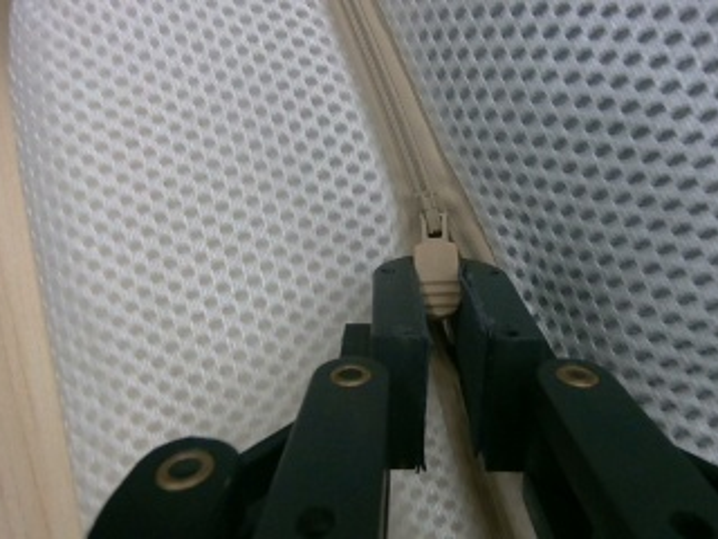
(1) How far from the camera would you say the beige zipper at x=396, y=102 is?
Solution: I'd say 10.4 centimetres.
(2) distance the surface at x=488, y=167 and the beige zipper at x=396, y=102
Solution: It comes to 2.4 centimetres.
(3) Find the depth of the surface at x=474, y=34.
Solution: Close to 9.5 centimetres.
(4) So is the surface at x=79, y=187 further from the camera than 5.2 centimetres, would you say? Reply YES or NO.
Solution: YES.
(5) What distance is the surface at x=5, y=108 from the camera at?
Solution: It's roughly 16.1 centimetres from the lens.
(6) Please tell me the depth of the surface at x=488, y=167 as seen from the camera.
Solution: Estimated at 9.8 centimetres.
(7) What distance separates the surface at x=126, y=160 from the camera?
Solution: 10.9 centimetres from the camera.
